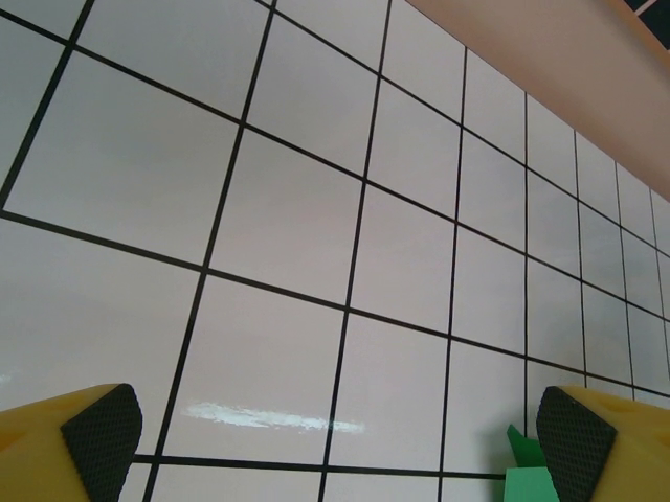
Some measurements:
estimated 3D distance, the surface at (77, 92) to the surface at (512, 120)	402 millimetres
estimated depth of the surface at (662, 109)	491 millimetres
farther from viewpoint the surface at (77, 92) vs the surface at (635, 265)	the surface at (635, 265)
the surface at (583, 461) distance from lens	78 millimetres
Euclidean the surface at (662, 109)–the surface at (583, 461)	580 millimetres
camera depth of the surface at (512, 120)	442 millimetres
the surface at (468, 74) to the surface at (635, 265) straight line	347 millimetres
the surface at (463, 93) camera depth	404 millimetres
